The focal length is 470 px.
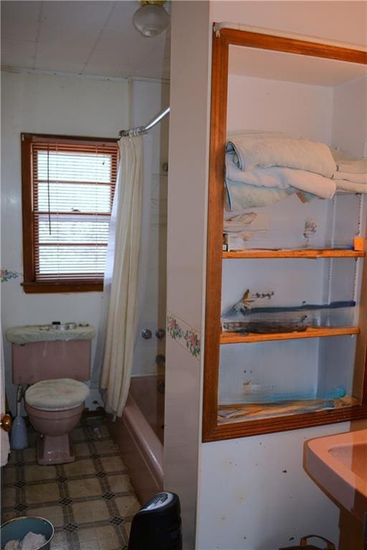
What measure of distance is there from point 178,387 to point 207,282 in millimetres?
518

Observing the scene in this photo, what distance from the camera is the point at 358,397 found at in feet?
6.34

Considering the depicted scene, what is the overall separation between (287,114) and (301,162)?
0.39 metres

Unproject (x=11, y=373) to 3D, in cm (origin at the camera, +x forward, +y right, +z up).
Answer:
(331, -121, -69)

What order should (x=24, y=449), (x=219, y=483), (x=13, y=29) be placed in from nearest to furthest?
(x=219, y=483), (x=13, y=29), (x=24, y=449)

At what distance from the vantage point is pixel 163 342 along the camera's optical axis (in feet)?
11.4

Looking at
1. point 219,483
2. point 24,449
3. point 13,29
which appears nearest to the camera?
point 219,483

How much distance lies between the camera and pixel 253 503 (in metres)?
1.79

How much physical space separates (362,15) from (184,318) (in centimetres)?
127

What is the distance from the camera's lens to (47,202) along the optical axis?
333 centimetres

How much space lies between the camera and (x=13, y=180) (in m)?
3.23

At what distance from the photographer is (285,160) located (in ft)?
5.29

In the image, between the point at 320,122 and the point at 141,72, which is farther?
the point at 141,72

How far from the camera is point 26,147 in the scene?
3227 mm

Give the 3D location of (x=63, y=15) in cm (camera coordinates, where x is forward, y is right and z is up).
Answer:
(231, -59, 128)

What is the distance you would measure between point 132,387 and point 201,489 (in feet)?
5.81

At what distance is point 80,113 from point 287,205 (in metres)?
1.98

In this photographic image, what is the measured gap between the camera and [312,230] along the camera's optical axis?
204 cm

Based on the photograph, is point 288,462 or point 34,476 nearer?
point 288,462

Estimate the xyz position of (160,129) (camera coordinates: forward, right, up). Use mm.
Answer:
(3395, -163, 1053)

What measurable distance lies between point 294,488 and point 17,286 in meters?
2.30

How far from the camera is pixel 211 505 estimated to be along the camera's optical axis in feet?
5.64

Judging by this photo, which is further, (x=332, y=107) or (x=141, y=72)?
(x=141, y=72)
